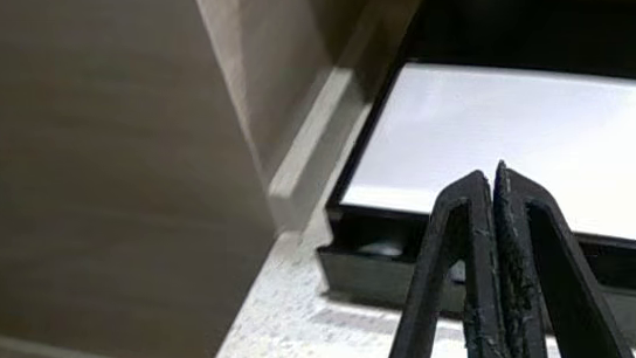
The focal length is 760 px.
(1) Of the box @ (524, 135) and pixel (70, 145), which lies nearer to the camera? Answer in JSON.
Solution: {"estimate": "box @ (524, 135)"}
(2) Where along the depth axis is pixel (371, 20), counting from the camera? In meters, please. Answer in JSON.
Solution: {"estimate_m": 0.709}
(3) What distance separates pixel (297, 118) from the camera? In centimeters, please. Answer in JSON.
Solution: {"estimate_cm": 59.2}
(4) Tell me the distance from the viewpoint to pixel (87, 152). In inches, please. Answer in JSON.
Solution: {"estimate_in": 23.9}
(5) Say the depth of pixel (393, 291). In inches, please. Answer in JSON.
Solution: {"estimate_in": 19.6}
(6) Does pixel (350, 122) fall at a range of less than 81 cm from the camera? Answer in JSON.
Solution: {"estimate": true}
